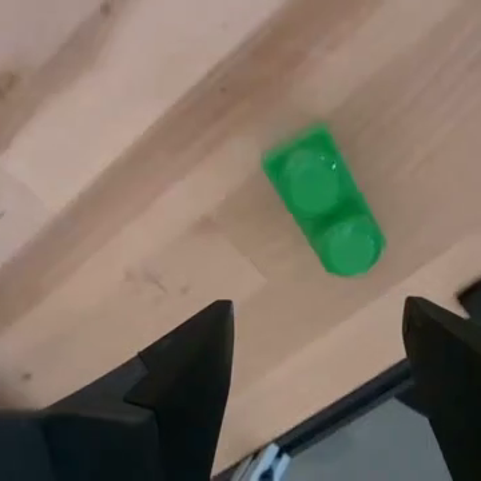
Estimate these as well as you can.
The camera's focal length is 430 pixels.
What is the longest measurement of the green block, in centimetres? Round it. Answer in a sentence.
I make the green block about 7 centimetres.
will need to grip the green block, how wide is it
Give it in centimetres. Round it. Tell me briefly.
Somewhere near 3 centimetres.
